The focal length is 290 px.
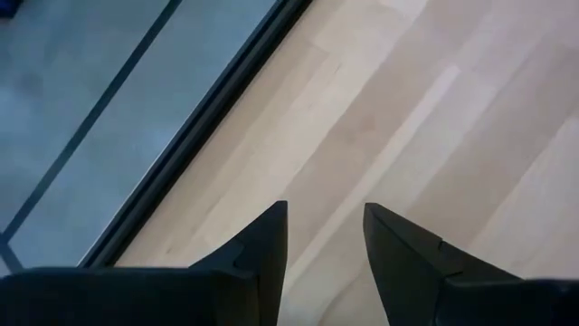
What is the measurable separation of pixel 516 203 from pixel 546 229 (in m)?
0.025

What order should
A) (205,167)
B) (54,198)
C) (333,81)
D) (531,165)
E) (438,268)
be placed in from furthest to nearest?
1. (54,198)
2. (205,167)
3. (333,81)
4. (531,165)
5. (438,268)

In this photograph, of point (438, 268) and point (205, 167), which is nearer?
point (438, 268)

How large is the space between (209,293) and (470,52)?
285mm

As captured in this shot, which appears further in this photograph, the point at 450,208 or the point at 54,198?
the point at 54,198

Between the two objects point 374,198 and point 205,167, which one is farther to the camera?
point 205,167

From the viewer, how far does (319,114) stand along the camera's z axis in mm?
270

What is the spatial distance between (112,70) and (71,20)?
55.6 cm

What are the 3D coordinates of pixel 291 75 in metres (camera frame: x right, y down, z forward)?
(0.000, -0.088, 0.286)

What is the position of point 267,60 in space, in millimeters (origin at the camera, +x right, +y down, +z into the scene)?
(-25, -108, 297)

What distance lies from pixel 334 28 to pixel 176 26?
1517mm

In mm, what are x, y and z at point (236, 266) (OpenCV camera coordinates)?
(-12, 21, 61)

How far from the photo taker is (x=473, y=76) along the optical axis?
239mm

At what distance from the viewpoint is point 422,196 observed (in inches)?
9.17

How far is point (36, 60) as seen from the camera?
1800 mm

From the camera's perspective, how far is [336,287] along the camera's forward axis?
0.781ft

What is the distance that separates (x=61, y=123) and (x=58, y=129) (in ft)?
0.125

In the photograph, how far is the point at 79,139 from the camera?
156.5cm

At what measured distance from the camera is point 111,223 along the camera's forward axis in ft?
0.966

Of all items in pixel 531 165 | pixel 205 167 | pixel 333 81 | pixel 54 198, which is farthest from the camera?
pixel 54 198

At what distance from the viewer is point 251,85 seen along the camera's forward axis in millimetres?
297

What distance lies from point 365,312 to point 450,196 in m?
0.113

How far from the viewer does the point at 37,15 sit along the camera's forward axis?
6.195 ft
